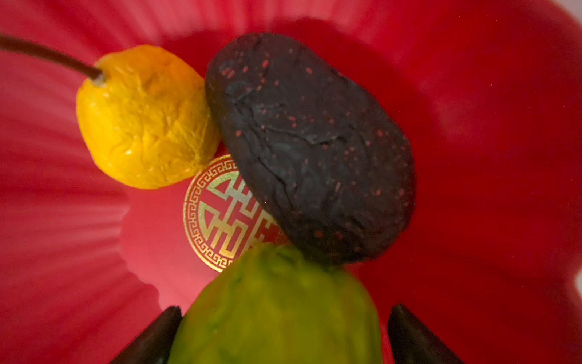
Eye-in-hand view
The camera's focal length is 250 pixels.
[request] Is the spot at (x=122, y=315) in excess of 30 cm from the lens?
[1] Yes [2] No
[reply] [2]
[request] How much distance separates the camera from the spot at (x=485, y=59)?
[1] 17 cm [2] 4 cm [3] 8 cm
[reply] [3]
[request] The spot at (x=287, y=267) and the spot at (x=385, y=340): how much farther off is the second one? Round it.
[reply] 3 cm
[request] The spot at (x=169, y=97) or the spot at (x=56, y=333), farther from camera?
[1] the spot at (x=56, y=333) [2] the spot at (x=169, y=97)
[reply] [1]
